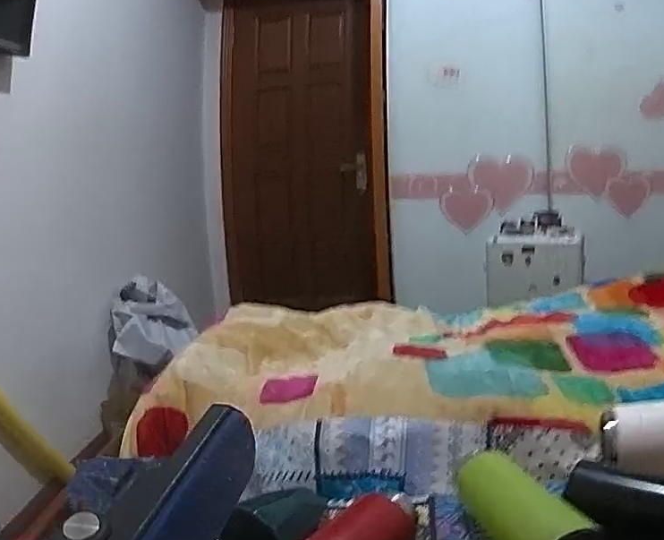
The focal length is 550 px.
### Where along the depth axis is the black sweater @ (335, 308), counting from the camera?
I can't tell, because I don't see any black sweater.

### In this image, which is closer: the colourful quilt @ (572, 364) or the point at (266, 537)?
Looks like the point at (266, 537).

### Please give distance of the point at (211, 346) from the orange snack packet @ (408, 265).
I can't tell, because I don't see any orange snack packet.

